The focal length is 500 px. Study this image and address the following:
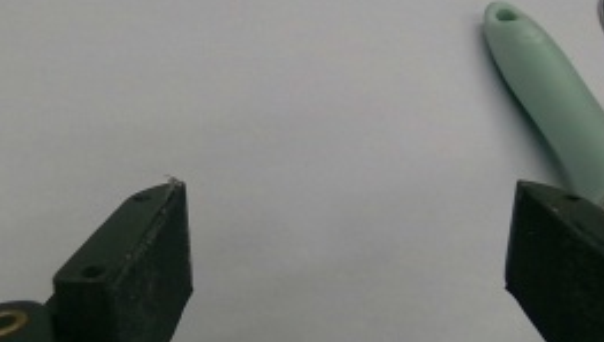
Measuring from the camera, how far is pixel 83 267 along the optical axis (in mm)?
69

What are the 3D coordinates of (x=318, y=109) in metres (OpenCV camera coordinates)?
(0.007, -0.025, 0.206)

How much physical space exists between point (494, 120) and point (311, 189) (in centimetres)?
9.2

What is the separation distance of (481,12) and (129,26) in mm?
179

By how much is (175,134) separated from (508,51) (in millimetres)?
151

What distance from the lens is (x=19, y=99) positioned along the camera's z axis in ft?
0.618

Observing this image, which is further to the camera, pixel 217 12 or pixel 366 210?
pixel 217 12

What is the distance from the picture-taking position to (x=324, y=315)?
15.2 cm

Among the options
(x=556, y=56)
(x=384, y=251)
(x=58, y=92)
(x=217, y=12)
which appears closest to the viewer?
(x=384, y=251)

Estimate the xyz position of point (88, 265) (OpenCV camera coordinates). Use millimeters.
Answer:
(-30, 13, 69)

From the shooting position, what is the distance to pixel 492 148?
20.6cm

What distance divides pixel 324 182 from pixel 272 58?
70mm

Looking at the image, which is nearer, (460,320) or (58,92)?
(460,320)

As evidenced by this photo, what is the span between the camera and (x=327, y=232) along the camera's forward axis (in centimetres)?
17.0

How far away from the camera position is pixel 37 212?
0.160 meters

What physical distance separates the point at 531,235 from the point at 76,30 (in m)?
0.201

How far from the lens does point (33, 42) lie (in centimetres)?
20.9

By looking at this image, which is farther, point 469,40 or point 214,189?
point 469,40

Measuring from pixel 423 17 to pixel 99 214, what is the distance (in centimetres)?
18.6

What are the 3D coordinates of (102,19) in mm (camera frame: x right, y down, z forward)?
(-89, -68, 223)

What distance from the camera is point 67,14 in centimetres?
22.2

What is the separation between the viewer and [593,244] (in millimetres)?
76

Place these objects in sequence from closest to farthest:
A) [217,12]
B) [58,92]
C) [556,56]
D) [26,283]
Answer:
1. [26,283]
2. [58,92]
3. [556,56]
4. [217,12]
